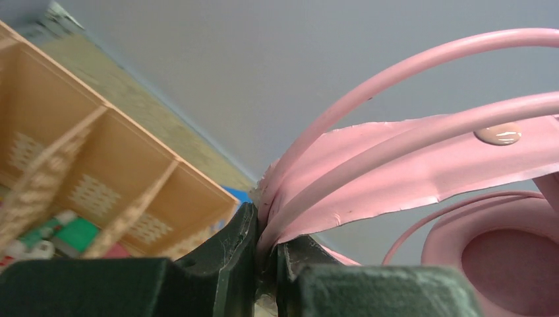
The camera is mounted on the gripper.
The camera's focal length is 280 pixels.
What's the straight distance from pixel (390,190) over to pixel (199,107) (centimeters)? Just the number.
62.9
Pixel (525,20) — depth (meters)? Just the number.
0.423
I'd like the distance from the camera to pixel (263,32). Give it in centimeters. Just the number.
52.2
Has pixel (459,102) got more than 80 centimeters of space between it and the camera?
no
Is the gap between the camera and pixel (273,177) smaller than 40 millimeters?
no
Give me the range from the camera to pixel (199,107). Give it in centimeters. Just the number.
65.7
